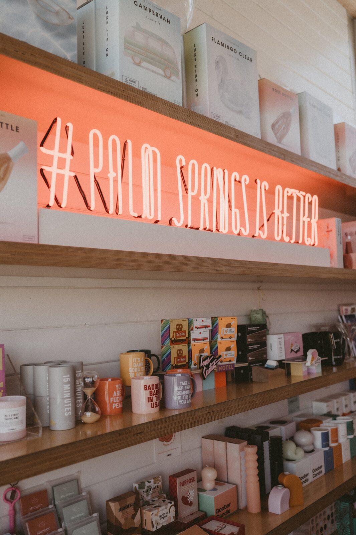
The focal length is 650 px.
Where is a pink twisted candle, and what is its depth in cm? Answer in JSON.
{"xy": [252, 479], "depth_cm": 201.5}
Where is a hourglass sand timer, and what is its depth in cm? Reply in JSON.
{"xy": [89, 403], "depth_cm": 162.5}
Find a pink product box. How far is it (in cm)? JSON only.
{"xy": [279, 115], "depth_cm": 217.3}
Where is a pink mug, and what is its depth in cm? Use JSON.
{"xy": [145, 394], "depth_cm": 168.5}
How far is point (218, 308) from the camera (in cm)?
226.1
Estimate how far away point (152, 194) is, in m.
1.875
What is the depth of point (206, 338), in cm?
200.7
